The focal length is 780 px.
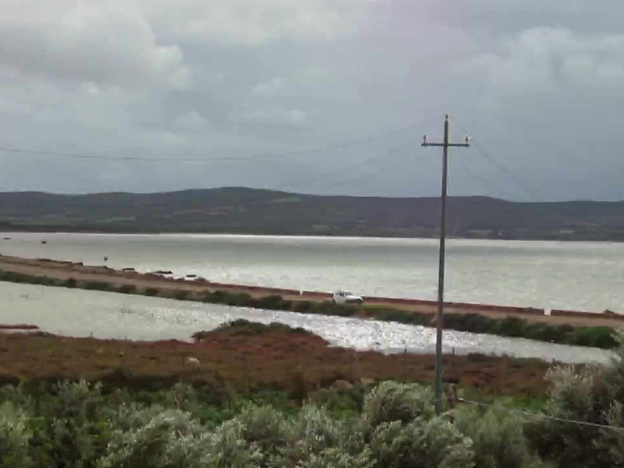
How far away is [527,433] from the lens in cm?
1586

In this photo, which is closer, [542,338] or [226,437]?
[226,437]

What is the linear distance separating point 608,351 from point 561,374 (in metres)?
3.04

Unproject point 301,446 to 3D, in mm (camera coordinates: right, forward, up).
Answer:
(-161, 12450, -3416)

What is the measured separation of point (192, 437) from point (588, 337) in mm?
49880

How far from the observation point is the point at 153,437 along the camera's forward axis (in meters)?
12.4

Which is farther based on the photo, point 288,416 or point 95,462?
point 288,416

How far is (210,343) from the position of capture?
52.4 metres

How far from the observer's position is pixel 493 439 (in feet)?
48.3

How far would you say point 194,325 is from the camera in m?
66.5

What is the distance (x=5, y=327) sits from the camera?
58.8 meters

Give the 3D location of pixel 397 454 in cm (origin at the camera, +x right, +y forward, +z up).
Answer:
(137, 1244, -353)

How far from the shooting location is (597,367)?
53.8 feet

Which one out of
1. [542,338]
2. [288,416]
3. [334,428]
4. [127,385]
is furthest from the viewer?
[542,338]

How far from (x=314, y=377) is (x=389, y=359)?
12248 mm

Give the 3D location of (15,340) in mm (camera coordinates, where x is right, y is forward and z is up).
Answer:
(-18048, 47653, -6485)

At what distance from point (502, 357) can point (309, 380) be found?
17.8 m

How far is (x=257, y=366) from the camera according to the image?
131ft

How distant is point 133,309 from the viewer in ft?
253

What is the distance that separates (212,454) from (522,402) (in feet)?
68.8

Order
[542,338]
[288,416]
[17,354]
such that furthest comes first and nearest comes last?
[542,338] → [17,354] → [288,416]

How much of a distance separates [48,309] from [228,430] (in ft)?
216

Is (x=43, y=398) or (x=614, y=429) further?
(x=43, y=398)
